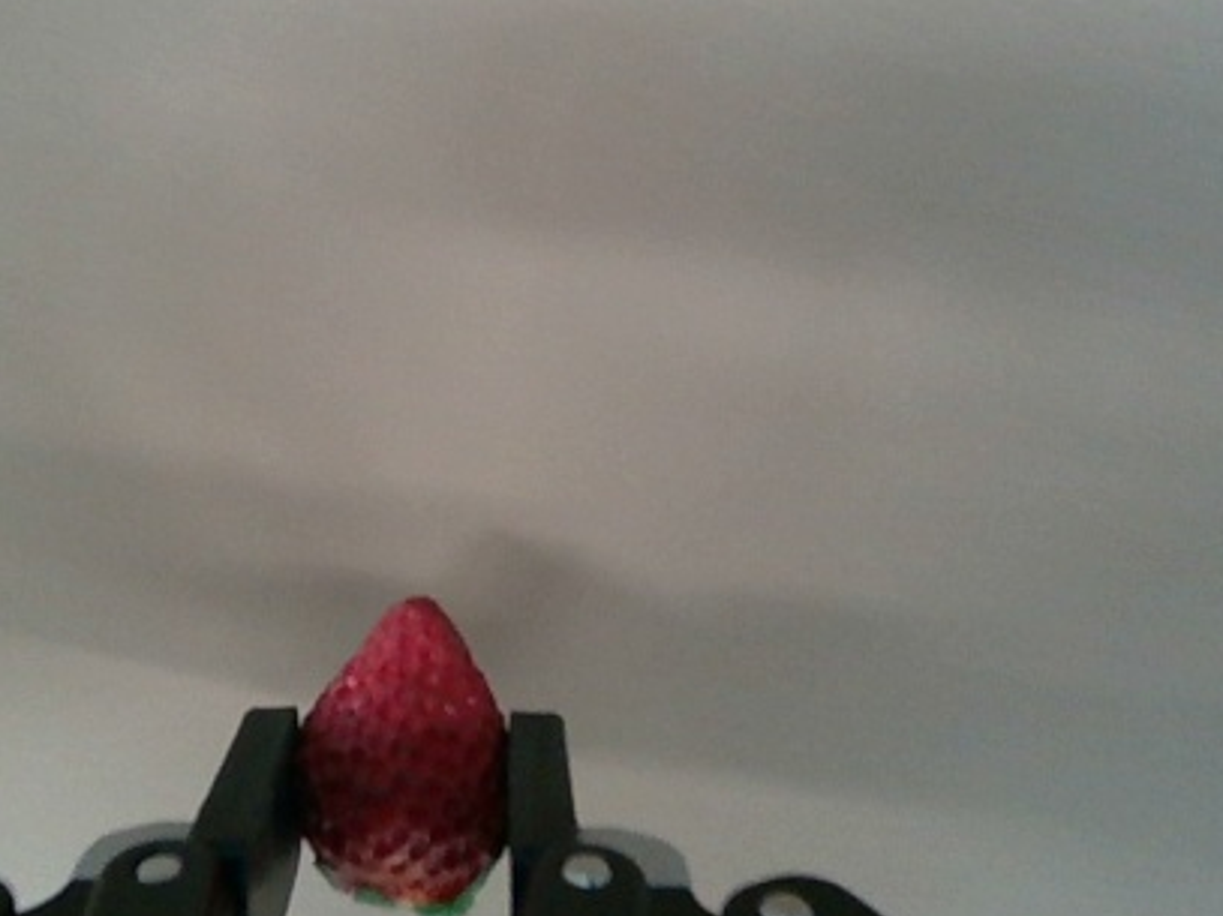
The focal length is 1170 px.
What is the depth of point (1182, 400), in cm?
16.5
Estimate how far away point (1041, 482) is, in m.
0.172
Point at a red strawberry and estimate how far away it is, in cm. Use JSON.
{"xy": [401, 743], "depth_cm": 14.5}
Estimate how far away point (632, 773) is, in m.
0.203
